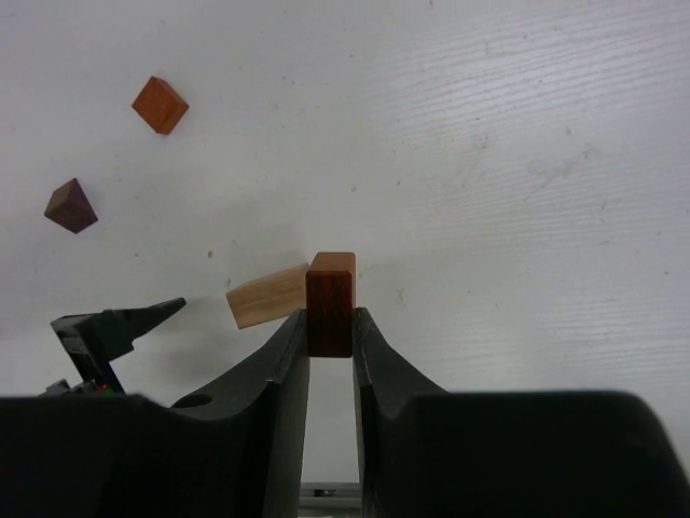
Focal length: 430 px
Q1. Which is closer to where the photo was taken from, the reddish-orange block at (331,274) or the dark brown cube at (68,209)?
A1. reddish-orange block

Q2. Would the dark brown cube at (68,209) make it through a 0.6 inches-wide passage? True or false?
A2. false

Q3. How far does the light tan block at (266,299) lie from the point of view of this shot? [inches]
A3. 12.1

